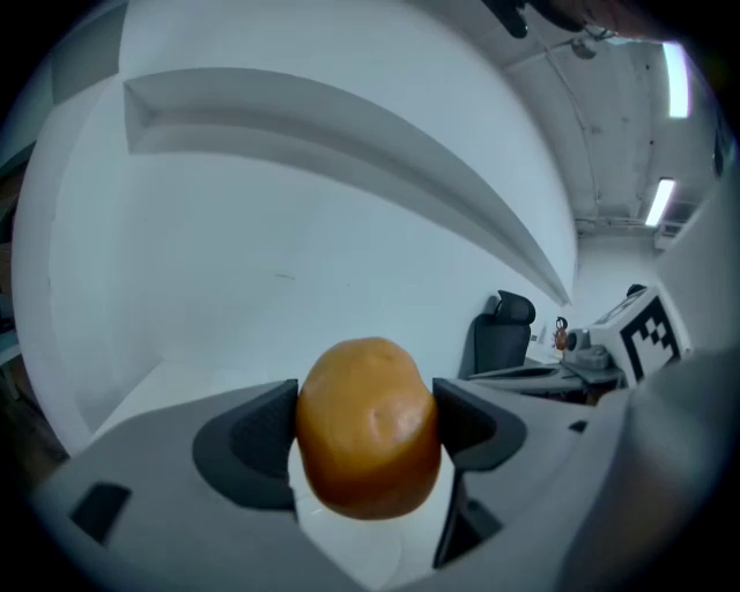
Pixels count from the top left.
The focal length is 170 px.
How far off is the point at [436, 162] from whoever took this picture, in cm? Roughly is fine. roughly 46 cm
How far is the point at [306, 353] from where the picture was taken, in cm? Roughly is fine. roughly 47 cm
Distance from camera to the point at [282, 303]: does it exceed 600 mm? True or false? false
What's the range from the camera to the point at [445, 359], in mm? roughly 751 mm
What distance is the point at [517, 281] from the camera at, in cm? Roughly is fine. roughly 102 cm
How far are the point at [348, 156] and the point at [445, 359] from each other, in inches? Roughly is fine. roughly 35 in
